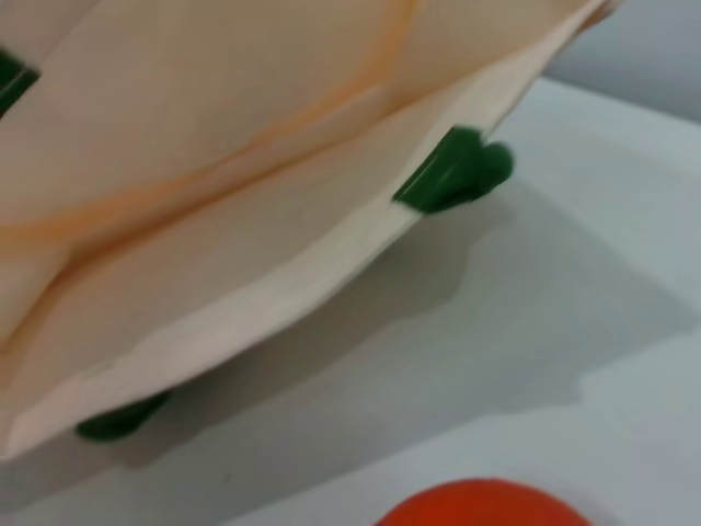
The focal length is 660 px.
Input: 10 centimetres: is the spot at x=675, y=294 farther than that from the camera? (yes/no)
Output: yes
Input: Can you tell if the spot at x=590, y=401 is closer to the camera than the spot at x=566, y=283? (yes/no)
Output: yes
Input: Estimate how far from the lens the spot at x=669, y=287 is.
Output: 33.9 centimetres
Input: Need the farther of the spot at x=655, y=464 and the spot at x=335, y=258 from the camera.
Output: the spot at x=335, y=258
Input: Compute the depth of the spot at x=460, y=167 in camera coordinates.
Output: 28.6 centimetres
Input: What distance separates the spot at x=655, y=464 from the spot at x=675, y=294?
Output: 10.6 centimetres
